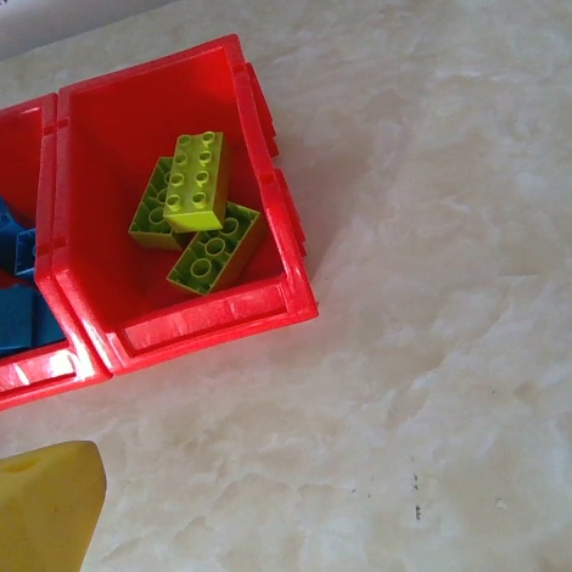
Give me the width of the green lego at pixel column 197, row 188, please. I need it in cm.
3.4 centimetres
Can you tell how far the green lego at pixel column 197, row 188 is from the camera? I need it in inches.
11.4 inches
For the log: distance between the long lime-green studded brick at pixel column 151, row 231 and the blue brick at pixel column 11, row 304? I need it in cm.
9.2 centimetres
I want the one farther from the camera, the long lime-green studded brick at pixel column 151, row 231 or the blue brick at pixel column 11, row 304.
The long lime-green studded brick
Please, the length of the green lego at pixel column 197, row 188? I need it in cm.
6.4 centimetres
